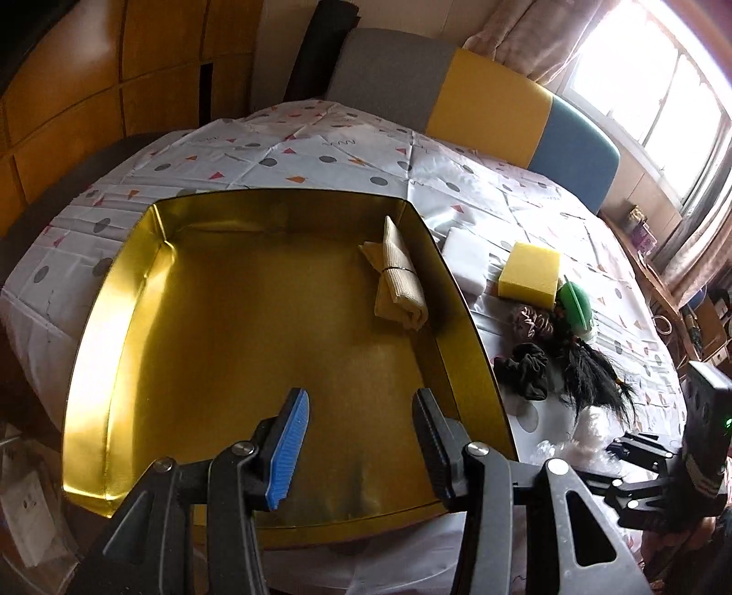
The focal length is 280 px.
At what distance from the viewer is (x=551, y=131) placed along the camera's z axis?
0.63 metres

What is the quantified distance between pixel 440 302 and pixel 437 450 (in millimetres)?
159

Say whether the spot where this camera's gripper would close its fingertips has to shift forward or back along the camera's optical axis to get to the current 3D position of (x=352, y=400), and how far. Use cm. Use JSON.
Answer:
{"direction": "forward", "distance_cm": 6.3}

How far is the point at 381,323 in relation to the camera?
237mm

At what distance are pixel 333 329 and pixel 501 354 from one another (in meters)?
0.16

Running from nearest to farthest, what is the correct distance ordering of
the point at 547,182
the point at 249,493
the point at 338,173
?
the point at 249,493
the point at 338,173
the point at 547,182

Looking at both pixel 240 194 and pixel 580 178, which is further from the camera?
pixel 580 178

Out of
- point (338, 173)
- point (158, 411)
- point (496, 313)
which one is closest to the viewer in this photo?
point (158, 411)

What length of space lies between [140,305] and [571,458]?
0.39m

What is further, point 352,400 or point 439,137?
point 439,137

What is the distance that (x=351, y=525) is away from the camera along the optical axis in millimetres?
136

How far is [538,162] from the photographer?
2.365 ft

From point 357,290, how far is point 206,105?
112.7 centimetres

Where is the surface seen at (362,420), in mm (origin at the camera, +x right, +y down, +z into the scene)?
(2, 70, 187)

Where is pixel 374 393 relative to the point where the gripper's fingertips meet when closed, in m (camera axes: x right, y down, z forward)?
(0.011, 0.019, 0.069)

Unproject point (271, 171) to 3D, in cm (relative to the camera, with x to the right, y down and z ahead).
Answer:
(-13.0, -21.9, 36.0)

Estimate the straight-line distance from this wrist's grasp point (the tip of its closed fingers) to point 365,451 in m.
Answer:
0.07

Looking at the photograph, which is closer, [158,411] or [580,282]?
[158,411]

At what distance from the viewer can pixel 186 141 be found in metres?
0.41

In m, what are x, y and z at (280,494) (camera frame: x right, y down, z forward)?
(-0.024, 0.052, 0.070)

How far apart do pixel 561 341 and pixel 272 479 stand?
318mm

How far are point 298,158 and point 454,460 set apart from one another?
0.46 metres

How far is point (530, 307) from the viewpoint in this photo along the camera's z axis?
10.37 inches

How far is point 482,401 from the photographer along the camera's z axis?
172 mm

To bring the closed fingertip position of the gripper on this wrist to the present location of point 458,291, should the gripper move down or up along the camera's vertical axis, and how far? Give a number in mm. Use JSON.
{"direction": "up", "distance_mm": 56}

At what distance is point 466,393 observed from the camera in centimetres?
18.9

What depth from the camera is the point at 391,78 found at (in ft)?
2.21
